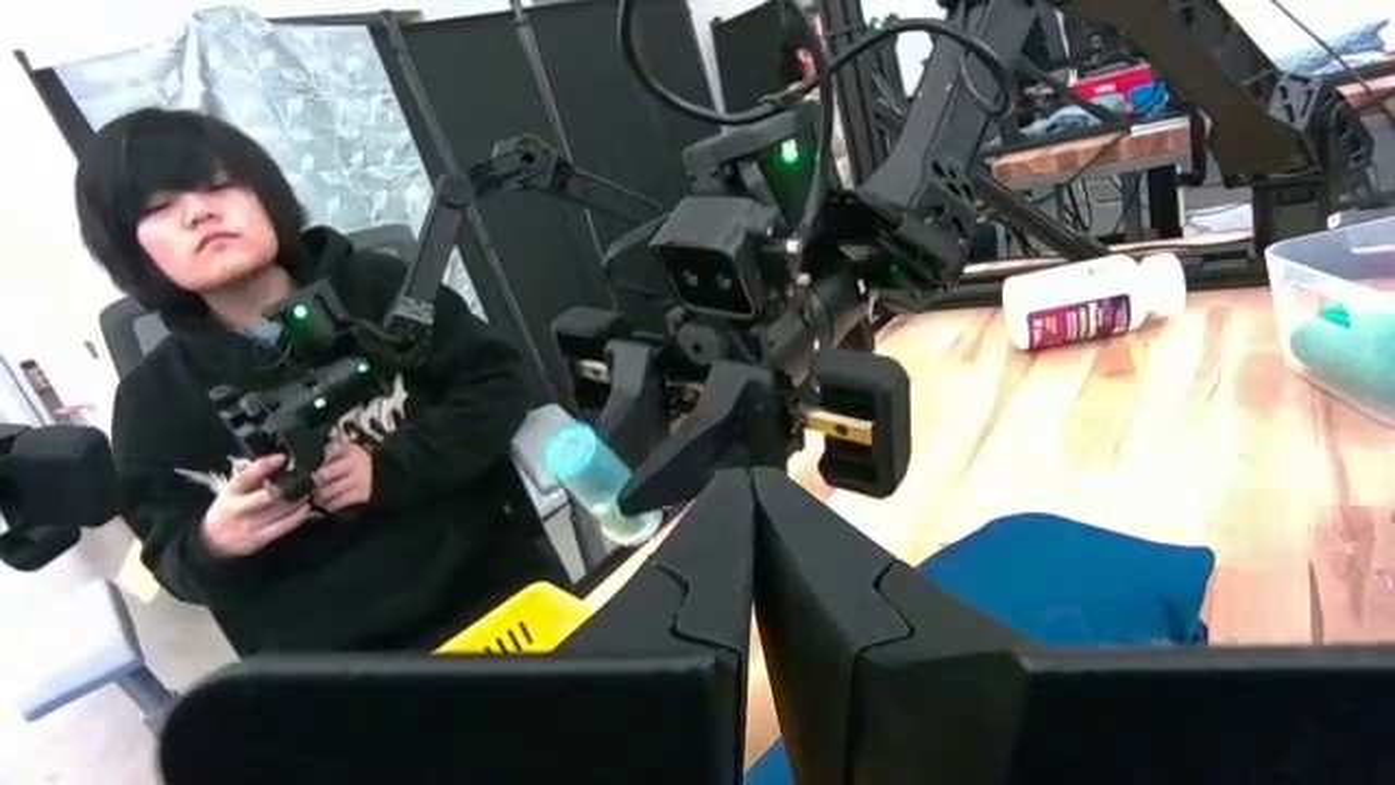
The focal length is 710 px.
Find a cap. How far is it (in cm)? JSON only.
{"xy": [1165, 273], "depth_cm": 57.6}
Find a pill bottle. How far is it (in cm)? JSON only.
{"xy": [1082, 302], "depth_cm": 58.8}
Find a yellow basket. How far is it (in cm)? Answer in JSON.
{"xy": [539, 613], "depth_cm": 37.5}
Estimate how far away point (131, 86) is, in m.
1.873
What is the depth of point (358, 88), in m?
2.241
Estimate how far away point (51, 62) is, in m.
1.786
